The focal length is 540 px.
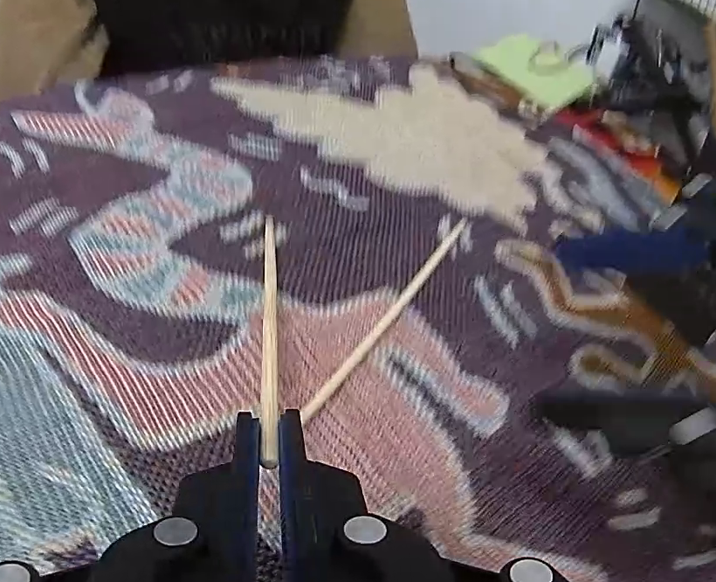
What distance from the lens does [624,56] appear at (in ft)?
2.17

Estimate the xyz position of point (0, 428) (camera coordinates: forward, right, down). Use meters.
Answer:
(0.161, -0.129, 0.052)

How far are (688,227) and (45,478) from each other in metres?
0.24

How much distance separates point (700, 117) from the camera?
0.51 meters

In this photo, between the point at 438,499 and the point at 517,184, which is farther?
the point at 517,184

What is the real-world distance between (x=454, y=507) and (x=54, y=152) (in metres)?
0.30

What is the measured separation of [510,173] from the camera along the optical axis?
1.339 feet

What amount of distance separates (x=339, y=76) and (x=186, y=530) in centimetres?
46.6

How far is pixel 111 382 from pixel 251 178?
6.55 inches

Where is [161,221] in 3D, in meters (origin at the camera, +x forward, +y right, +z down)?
(0.268, -0.102, -0.037)

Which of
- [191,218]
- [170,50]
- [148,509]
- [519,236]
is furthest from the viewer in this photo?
[170,50]

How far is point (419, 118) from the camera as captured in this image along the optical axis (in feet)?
1.46

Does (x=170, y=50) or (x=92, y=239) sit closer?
(x=92, y=239)

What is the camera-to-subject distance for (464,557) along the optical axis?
7.00 inches

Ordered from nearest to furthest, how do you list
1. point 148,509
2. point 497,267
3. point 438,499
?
1. point 148,509
2. point 438,499
3. point 497,267

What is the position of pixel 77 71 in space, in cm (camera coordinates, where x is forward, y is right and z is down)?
(40.1, -24.2, -19.8)

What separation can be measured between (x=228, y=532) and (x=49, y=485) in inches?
4.48

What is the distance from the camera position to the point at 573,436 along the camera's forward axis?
0.23 metres

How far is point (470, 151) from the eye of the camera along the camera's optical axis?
0.42 m

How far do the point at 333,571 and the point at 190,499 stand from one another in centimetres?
3.0

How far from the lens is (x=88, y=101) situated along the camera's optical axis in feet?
1.13

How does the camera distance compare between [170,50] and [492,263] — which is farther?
[170,50]

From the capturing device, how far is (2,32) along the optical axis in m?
0.37
